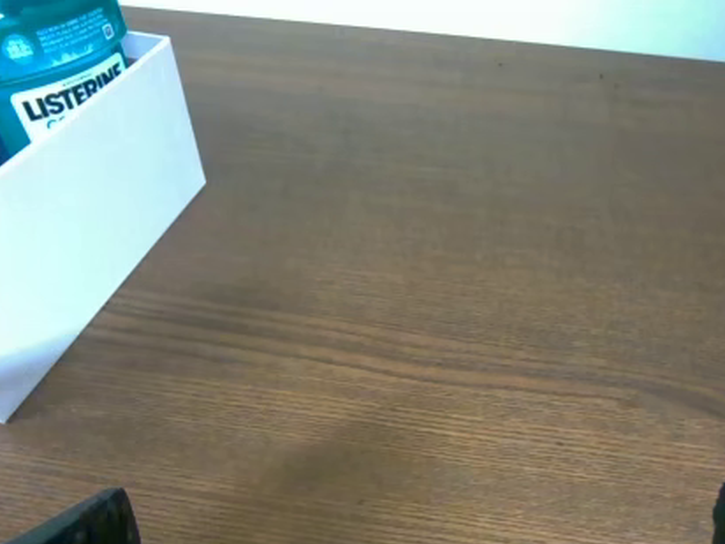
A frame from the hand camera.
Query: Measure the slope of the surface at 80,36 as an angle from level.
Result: 79 deg
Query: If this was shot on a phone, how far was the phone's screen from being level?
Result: 47 deg
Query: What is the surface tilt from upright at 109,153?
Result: 4 deg
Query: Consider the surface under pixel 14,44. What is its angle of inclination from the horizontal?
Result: 73 deg
